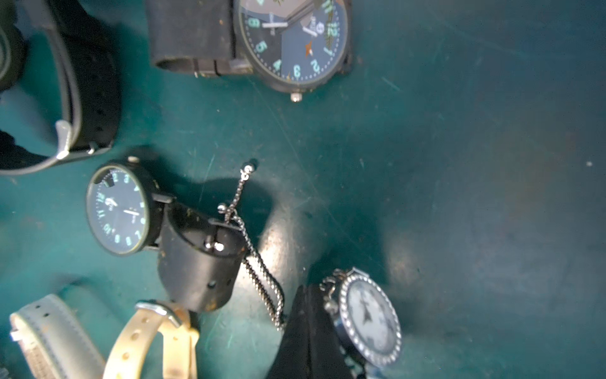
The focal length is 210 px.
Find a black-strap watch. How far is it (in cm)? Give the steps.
Location: (282, 40)
Endpoints: (150, 51), (351, 51)
Span in pixels = 351 - 150 = 201 px
Actual span: about 7.4 cm
Distance = focal length * actual span / span in pixels = 210 * 7.4 / 201 = 7.7 cm
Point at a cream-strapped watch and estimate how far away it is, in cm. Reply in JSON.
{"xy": [163, 317], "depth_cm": 9.2}
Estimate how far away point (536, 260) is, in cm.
8.9
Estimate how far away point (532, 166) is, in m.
0.085
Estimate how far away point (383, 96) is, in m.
0.089
